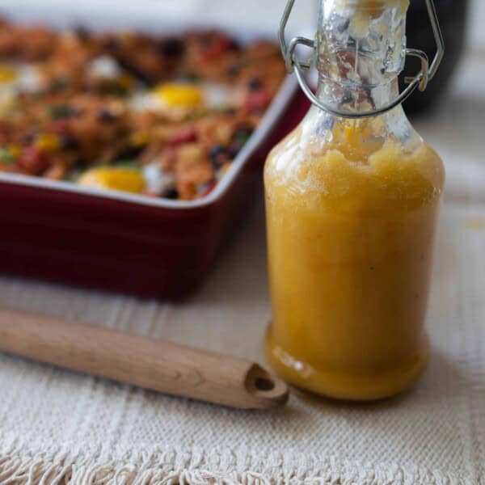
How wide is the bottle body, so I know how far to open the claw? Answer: Roughly 6cm.
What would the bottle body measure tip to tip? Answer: Somewhere around 10cm.
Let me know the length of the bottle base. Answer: close to 5cm
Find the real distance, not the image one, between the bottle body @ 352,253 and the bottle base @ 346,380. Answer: Roughly 5cm.
